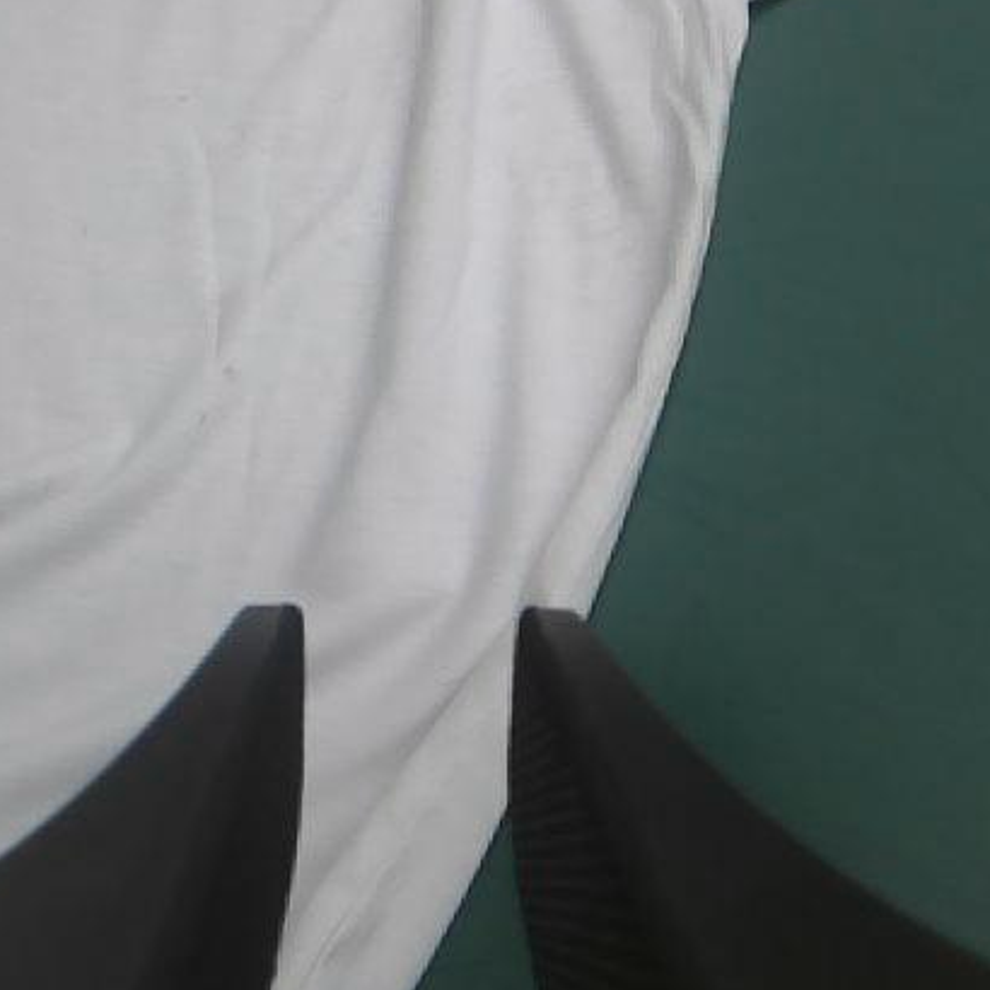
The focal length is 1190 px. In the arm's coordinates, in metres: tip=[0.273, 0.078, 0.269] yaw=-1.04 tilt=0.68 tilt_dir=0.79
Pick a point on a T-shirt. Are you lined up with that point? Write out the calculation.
T-shirt: pixel (146, 242)
Where the gripper would land if it went straight down: (545, 719)
Error right in the image ≈ -0.116 m
Error up in the image ≈ 0.136 m
Image right, in the arm's axes = (cos(yaw), sin(yaw)) = (cos(-1.04), sin(-1.04)) = (0.506, -0.862)
Image up, in the arm's axes = (-sin(yaw), cos(yaw)) = (0.862, 0.506)
Move = error right × image right + error up × image up = -0.116 × (0.506, -0.862) + 0.136 × (0.862, 0.506) = (0.059, 0.169) m
Target = tip + move = (0.273, 0.078) + (0.059, 0.169) = (0.332, 0.247) m
Length of the move = √(0.059² + 0.169²) = 0.179 m
Lined up (within 0.02 m)? 0.179 ≥ 0.02, so no
